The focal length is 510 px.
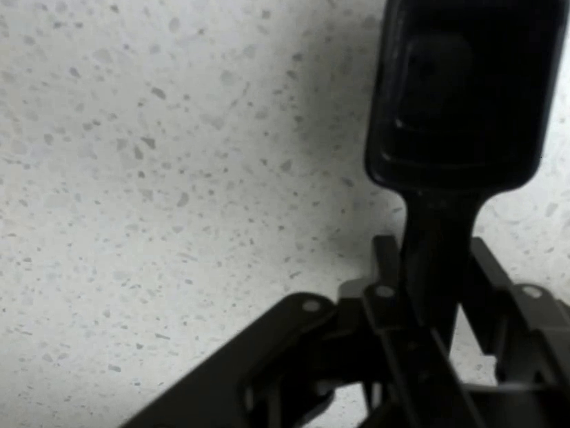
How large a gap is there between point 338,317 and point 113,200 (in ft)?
0.298

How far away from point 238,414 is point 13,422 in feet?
0.739

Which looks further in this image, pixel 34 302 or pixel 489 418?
pixel 34 302

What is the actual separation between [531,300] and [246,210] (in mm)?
92

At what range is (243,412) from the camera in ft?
0.296

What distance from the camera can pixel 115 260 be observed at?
19.0cm

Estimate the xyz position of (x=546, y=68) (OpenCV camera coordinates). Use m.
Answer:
(0.062, -0.035, 0.115)

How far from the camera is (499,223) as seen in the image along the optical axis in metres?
0.160

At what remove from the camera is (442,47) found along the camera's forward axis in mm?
121

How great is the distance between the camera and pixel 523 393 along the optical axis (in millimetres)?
91

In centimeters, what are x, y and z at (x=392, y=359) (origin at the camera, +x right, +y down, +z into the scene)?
(2.0, 2.7, 9.3)

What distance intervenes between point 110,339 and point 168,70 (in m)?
0.124

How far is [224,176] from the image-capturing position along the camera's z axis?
16.3 cm

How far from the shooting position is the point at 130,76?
5.80 inches

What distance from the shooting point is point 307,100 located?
144 mm

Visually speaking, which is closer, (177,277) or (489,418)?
(489,418)

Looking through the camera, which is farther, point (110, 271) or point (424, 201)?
point (110, 271)

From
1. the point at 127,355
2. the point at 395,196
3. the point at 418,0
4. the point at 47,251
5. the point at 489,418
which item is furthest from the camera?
the point at 127,355

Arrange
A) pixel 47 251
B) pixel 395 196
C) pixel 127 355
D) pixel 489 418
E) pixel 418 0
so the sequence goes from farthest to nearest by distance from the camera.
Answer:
1. pixel 127 355
2. pixel 47 251
3. pixel 395 196
4. pixel 418 0
5. pixel 489 418

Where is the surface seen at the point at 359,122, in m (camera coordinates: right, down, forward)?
(0.022, -0.027, 0.146)

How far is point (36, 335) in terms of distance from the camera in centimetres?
22.1

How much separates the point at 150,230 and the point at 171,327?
0.161 feet

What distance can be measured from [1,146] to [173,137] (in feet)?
0.181
